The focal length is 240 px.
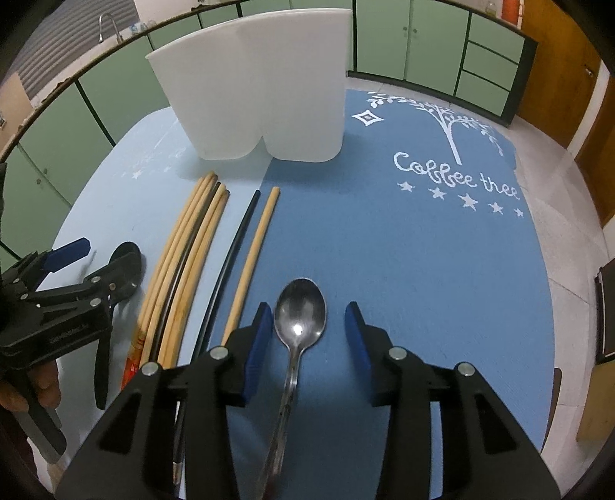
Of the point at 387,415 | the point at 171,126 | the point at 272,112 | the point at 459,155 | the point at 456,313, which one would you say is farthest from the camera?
the point at 171,126

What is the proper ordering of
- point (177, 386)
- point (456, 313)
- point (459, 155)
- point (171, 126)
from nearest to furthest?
point (177, 386)
point (456, 313)
point (459, 155)
point (171, 126)

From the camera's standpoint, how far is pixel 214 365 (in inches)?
2.69

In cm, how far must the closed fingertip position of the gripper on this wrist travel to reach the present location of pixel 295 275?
2.6

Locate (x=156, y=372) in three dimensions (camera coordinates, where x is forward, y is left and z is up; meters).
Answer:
(0.060, 0.052, -0.041)

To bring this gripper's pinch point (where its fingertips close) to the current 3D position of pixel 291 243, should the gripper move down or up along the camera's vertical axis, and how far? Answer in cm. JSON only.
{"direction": "up", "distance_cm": 4.2}

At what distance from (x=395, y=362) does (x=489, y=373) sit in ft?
0.301

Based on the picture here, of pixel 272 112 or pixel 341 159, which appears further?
pixel 341 159

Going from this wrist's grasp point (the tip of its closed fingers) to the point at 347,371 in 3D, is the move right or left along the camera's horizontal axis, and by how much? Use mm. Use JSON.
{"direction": "right", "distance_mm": 19}

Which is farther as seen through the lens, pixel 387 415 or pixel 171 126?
pixel 171 126

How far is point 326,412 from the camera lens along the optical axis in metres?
0.101

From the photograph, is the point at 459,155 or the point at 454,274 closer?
the point at 454,274

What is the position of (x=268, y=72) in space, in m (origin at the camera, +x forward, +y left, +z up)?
(0.115, 0.025, 0.112)

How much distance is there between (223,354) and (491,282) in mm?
163

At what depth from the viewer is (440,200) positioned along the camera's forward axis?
0.513ft

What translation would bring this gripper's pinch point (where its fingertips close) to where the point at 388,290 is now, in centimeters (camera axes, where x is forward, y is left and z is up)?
(0.0, -4.5, 1.4)

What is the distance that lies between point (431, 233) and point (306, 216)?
87mm

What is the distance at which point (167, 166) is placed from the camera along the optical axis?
0.207 meters

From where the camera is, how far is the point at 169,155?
0.217 m

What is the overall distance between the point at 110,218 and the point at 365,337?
26.2 centimetres

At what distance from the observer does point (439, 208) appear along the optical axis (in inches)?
6.02

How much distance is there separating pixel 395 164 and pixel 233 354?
17.7 cm

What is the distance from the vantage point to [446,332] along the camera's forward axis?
11.4 cm

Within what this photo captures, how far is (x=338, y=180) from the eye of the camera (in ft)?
0.563

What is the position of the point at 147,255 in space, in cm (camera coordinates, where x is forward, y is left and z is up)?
(15.6, 12.8, -0.3)

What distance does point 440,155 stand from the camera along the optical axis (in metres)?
0.180

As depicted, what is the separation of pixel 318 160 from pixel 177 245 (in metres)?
0.128
